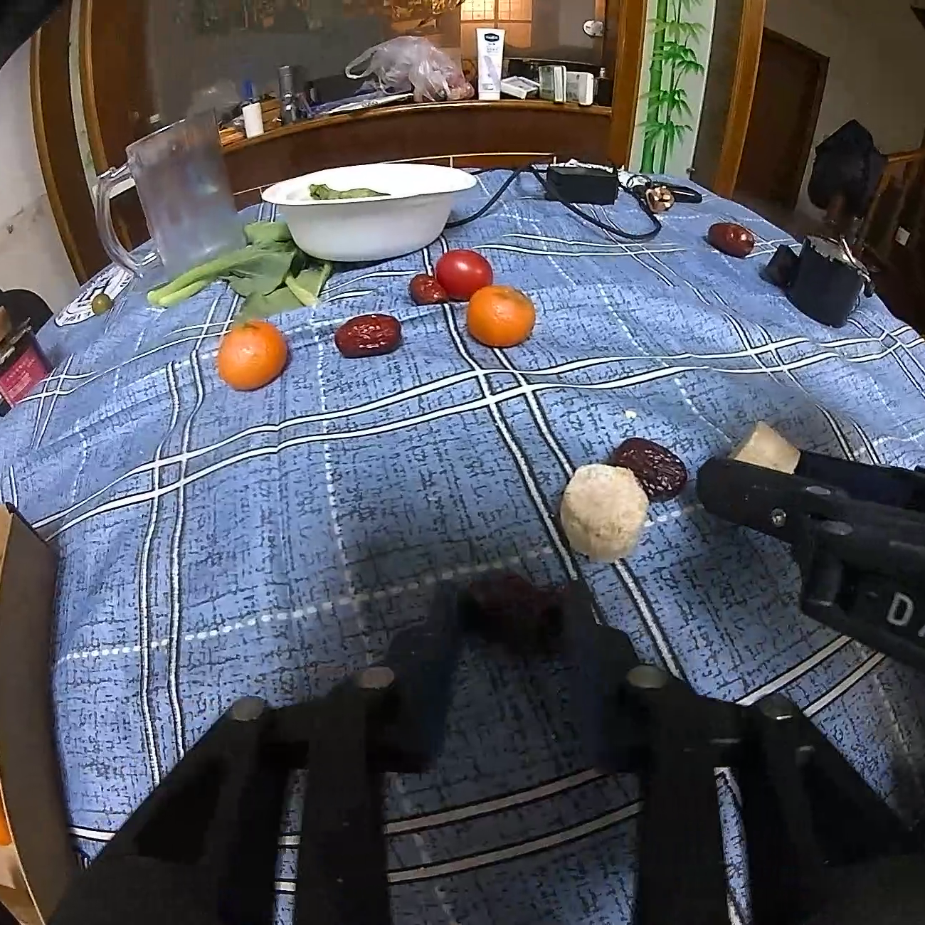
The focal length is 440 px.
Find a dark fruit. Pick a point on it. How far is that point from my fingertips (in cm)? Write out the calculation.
Where the fingertips would meet: pixel (511, 593), depth ≈ 13.1 cm
Dark fruit: pixel (662, 473), depth ≈ 14.5 cm
Ahead = object depth − fingertip depth = 14.5 − 13.1 = 1.4 cm
Right of the fingertips ≈ 5.2 cm
Down from the fingertips ≈ -3.7 cm
Straight-line distance = √(ahead² + right² + down²) = √(1.4² + 5.2² + (-3.7)²) = 6.5 cm
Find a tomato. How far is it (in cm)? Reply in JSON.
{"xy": [460, 271], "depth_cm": 21.6}
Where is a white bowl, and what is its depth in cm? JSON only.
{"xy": [397, 223], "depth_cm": 23.0}
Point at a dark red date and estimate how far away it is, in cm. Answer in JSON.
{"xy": [365, 335], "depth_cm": 18.8}
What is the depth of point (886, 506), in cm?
7.1
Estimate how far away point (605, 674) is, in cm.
8.1
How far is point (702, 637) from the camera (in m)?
0.121
